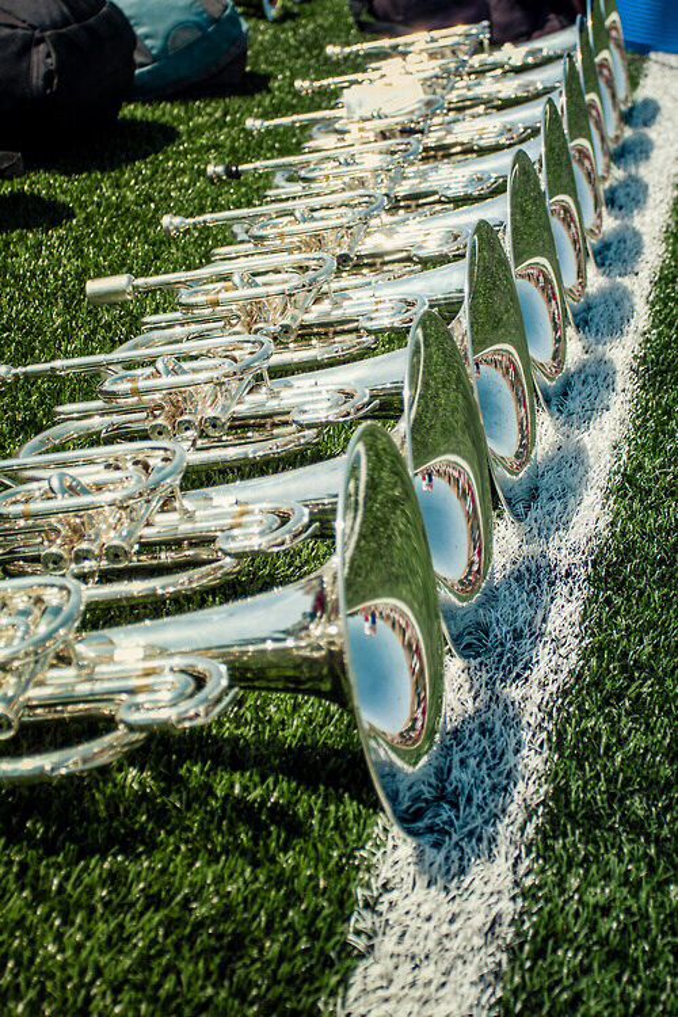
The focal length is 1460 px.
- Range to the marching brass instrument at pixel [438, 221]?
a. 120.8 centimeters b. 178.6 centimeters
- b
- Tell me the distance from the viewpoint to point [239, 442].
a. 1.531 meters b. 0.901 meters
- a
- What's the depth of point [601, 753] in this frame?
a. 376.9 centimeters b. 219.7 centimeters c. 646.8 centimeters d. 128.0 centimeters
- d
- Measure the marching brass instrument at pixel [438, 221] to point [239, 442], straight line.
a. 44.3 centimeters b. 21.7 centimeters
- a
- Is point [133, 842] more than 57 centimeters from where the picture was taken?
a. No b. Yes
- b
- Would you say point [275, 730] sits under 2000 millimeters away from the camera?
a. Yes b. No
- a
